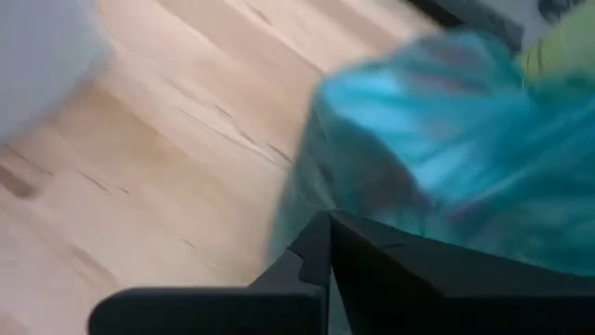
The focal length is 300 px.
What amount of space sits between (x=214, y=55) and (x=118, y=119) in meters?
0.092

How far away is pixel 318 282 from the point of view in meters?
0.061

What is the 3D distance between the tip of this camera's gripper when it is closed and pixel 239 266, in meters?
0.116

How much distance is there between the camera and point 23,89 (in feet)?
0.680

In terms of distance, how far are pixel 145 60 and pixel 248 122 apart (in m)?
0.097

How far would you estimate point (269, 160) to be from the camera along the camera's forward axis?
0.760 feet

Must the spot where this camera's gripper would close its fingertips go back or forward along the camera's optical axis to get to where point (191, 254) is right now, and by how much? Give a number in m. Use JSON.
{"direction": "forward", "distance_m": 0.090}

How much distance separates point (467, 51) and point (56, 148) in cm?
27.6

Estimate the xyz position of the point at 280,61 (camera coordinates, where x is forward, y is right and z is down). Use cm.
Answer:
(26.4, -1.7, -9.5)

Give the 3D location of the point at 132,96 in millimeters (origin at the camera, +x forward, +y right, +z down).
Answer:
(227, -127, -56)

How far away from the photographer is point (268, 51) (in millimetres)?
265

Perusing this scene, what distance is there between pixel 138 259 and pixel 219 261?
0.052 meters

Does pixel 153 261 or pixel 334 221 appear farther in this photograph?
pixel 153 261

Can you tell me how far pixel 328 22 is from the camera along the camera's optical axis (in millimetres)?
290

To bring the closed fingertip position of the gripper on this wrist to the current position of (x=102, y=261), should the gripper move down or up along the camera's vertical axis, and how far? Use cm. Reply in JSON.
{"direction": "down", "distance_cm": 3.9}

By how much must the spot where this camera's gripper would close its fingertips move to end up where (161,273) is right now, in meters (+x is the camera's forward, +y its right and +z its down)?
(0.083, -0.099, 0.048)

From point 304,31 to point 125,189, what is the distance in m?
0.204

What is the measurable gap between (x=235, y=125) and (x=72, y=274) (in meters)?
0.144

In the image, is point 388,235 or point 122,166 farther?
point 122,166

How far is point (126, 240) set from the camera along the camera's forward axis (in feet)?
0.639

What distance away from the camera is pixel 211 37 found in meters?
0.259

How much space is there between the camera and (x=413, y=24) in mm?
313

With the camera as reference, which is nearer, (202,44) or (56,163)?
(56,163)

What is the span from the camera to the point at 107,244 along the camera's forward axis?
19.2 cm

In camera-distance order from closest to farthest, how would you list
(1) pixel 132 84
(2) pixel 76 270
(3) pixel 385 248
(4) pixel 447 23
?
(3) pixel 385 248 < (2) pixel 76 270 < (1) pixel 132 84 < (4) pixel 447 23

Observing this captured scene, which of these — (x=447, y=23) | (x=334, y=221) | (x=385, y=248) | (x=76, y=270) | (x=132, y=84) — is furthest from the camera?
(x=447, y=23)

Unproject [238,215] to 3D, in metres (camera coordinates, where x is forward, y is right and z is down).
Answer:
(0.214, -0.043, 0.033)
